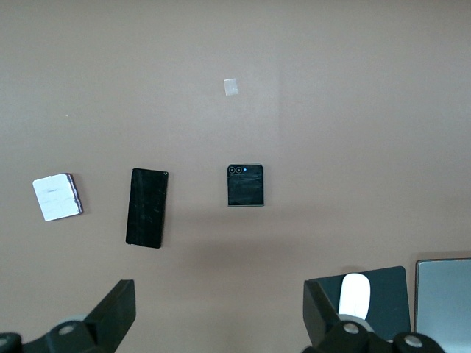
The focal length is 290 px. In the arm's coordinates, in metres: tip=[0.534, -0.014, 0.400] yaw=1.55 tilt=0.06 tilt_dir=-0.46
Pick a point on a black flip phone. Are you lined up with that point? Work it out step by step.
Black flip phone: at (244, 176)
Where the gripper would land: (238, 181)
Gap right in the image ≈ 0.014 m
Gap up in the image ≈ 0.008 m
Image right, in the arm's axes = (cos(yaw), sin(yaw)) = (cos(1.55), sin(1.55)) = (0.021, 1.000)
Image up, in the arm's axes = (-sin(yaw), cos(yaw)) = (-1.000, 0.021)
Move = gap right · image right + gap up · image up = 0.014 · (0.021, 1.000) + 0.008 · (-1.000, 0.021) = (-0.008, 0.014) m
Target = tip + move = (0.534, -0.014) + (-0.008, 0.014) = (0.526, 0.000) m
Distance to move = √((-0.008)² + 0.014²) = 0.016 m
Lined up (within 0.02 m)? 0.016 < 0.02, so yes
